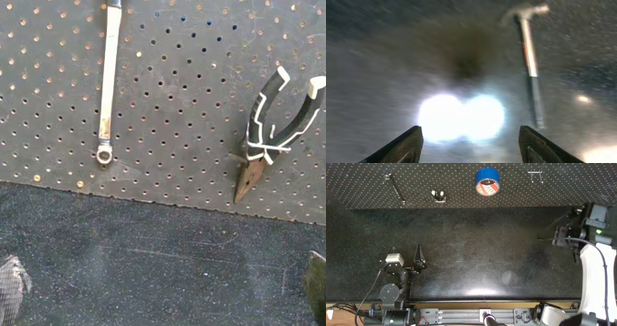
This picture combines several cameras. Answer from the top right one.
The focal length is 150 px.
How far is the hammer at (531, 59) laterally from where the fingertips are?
right 8.6 centimeters

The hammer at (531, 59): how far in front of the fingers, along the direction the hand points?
~13.7 centimeters

